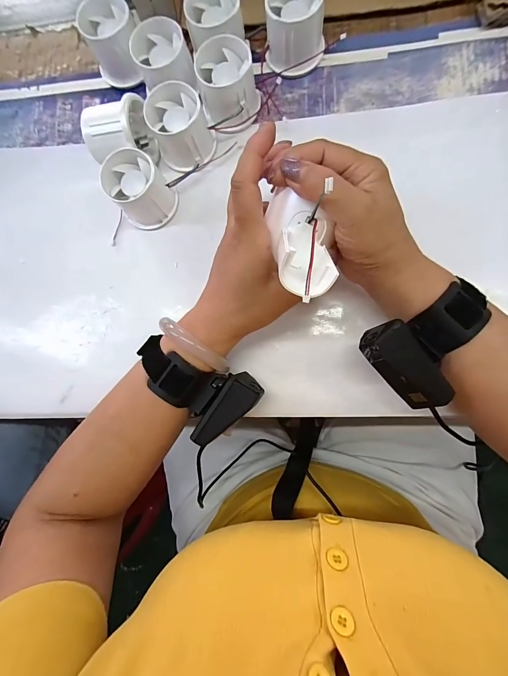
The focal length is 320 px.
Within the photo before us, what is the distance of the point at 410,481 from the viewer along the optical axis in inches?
15.30

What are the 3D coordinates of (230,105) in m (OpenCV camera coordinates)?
(-0.022, -0.218, 0.301)

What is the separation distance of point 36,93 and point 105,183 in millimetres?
191

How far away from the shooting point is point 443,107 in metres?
0.295

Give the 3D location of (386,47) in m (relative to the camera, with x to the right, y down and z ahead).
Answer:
(0.130, -0.287, 0.316)

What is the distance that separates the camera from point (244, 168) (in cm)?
20.8

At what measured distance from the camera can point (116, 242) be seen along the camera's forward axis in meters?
0.333

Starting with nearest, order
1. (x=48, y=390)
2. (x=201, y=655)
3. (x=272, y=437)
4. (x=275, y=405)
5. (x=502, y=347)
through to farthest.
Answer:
(x=201, y=655)
(x=502, y=347)
(x=275, y=405)
(x=48, y=390)
(x=272, y=437)

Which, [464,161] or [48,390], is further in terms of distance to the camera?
[48,390]

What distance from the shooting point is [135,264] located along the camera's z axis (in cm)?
33.2

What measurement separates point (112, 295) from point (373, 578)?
0.321 metres

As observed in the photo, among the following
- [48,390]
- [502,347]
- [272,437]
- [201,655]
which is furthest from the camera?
[272,437]

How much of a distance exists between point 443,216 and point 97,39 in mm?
372

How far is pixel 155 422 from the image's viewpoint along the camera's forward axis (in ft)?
0.837

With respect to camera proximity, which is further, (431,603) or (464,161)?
(464,161)

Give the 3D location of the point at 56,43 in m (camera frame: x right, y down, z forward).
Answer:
(-0.226, -0.337, 0.366)

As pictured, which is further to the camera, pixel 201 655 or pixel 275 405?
pixel 275 405

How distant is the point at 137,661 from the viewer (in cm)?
16.5

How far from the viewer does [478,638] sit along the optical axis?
0.155 m

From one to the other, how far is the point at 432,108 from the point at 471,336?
225mm

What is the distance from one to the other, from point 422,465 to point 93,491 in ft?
1.176

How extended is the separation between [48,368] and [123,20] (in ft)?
1.129

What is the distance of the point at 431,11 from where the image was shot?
31.0 centimetres
